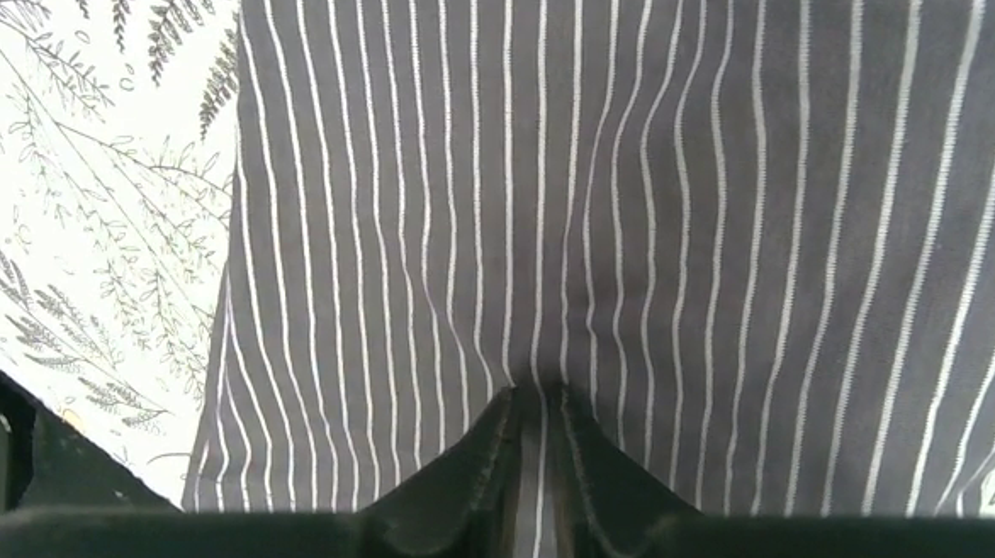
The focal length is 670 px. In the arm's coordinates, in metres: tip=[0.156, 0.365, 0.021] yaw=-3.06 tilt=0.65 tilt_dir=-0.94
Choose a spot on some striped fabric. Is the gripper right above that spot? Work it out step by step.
Striped fabric: at (732, 170)
Where the gripper would land: (557, 380)
Error right in the image ≈ 0.036 m
Error up in the image ≈ 0.052 m
Image right, in the arm's axes = (cos(yaw), sin(yaw)) = (cos(-3.06), sin(-3.06)) = (-0.997, -0.082)
Image up, in the arm's axes = (-sin(yaw), cos(yaw)) = (0.082, -0.997)
Move = error right · image right + error up · image up = 0.036 · (-0.997, -0.082) + 0.052 · (0.082, -0.997) = (-0.032, -0.055) m
New position = tip + move = (0.156, 0.365) + (-0.032, -0.055) = (0.124, 0.310) m
Length of the move = √((-0.032)² + (-0.055)²) = 0.064 m
Lined up (within 0.02 m)? 0.064 ≥ 0.02, so no
